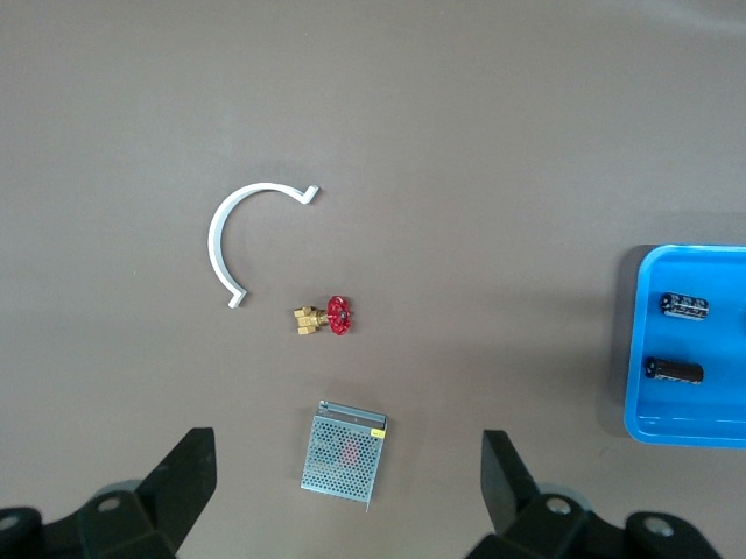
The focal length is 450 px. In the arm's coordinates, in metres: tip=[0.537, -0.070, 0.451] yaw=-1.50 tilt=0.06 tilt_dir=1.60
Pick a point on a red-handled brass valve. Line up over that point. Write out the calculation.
Red-handled brass valve: pixel (338, 315)
Going straight down, the gripper lands at: (389, 300)
Offset right in the image ≈ -0.065 m
Offset up in the image ≈ -0.012 m
Image right, in the arm's axes = (cos(yaw), sin(yaw)) = (cos(-1.50), sin(-1.50)) = (0.071, -0.997)
Image up, in the arm's axes = (-sin(yaw), cos(yaw)) = (0.997, 0.071)
Move = offset right × image right + offset up × image up = -0.065 × (0.071, -0.997) + (-0.012) × (0.997, 0.071) = (-0.017, 0.064) m
New position = tip + move = (0.537, -0.070) + (-0.017, 0.064) = (0.520, -0.006) m
Distance to move = √((-0.017)² + 0.064²) = 0.066 m
Lined up before moving (within 0.02 m)? 0.066 ≥ 0.02, so no
